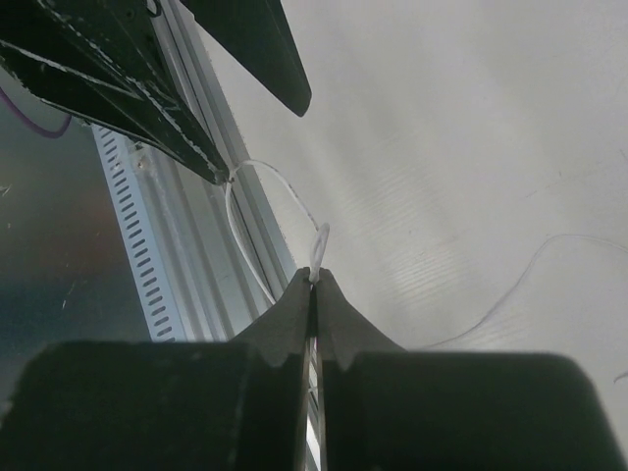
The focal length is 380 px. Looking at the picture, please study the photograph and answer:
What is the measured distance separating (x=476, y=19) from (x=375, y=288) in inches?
9.96

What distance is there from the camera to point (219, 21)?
0.524ft

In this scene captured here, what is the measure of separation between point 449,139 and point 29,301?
0.478 metres

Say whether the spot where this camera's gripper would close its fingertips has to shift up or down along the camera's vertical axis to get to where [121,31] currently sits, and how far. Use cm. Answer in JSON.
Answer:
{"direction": "up", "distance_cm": 7.8}

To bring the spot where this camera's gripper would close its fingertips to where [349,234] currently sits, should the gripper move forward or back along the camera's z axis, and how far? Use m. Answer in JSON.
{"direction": "forward", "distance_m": 0.185}

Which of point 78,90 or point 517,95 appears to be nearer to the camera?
point 78,90

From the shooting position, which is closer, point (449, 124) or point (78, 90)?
point (78, 90)

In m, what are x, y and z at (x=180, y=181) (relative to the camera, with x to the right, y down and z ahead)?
(-0.141, -0.062, 0.398)

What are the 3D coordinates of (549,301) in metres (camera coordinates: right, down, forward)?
(0.173, 0.045, 0.280)

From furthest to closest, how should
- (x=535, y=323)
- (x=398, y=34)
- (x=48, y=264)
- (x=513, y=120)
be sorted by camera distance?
(x=48, y=264) > (x=398, y=34) > (x=513, y=120) > (x=535, y=323)

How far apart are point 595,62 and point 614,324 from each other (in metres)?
0.202

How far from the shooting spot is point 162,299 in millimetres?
378

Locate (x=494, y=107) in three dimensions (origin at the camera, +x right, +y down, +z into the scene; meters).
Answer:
(0.149, -0.111, 0.316)

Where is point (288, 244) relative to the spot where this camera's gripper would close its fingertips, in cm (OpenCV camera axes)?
(-2.3, -1.4, 20.1)

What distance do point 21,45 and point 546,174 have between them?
1.066ft

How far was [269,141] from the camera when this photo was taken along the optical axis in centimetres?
37.5

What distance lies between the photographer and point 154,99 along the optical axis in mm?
126

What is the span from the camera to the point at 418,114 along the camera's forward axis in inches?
13.15

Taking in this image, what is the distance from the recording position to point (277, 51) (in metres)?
0.152

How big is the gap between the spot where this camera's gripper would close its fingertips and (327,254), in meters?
0.188

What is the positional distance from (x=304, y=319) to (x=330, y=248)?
239 millimetres

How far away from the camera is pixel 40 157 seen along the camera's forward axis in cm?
47.0

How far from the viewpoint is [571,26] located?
30.9 cm

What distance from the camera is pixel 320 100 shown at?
14.40 inches

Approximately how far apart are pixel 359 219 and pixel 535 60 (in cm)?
19.4

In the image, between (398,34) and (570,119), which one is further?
(398,34)

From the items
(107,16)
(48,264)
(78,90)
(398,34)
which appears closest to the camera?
(107,16)
